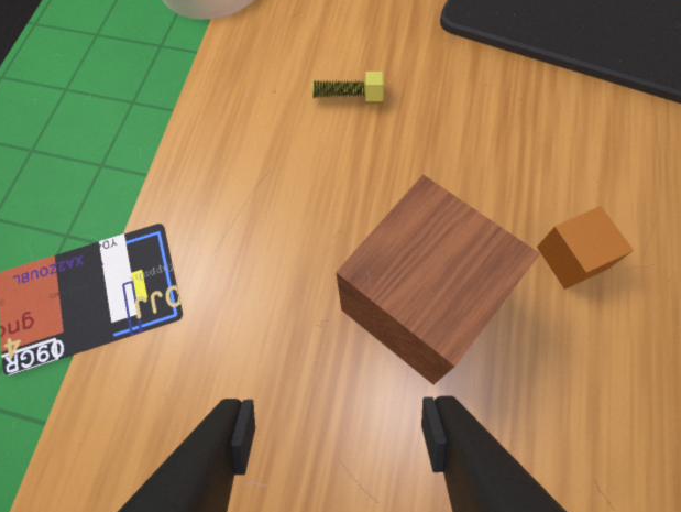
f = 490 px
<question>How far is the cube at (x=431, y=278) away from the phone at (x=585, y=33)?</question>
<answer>19.6 cm.</answer>
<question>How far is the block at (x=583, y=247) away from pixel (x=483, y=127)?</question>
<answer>8.9 cm.</answer>
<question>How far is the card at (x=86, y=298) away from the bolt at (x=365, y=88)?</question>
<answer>18.0 cm.</answer>
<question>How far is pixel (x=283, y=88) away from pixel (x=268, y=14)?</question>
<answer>5.8 cm.</answer>
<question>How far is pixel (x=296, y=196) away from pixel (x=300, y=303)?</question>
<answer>5.8 cm.</answer>
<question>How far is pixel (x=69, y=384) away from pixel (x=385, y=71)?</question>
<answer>23.2 cm.</answer>
